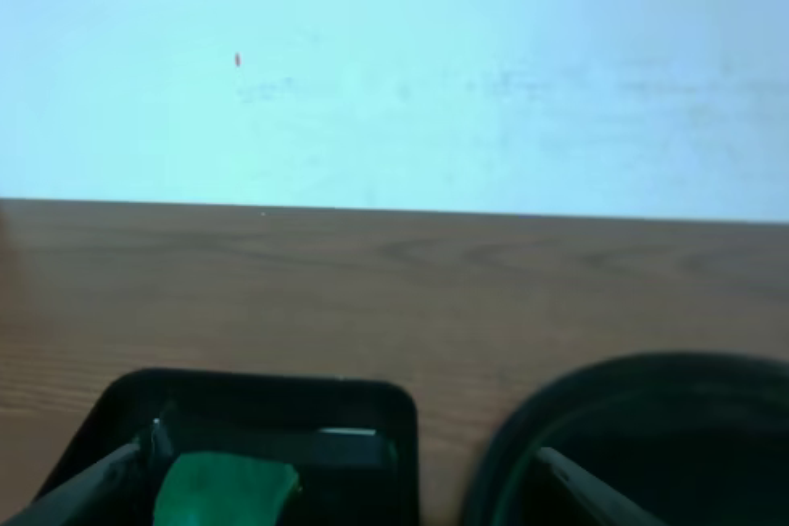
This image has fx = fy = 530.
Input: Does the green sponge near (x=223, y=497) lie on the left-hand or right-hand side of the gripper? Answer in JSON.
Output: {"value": "left"}
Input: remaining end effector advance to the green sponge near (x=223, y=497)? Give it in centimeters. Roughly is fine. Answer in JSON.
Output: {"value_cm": 12}
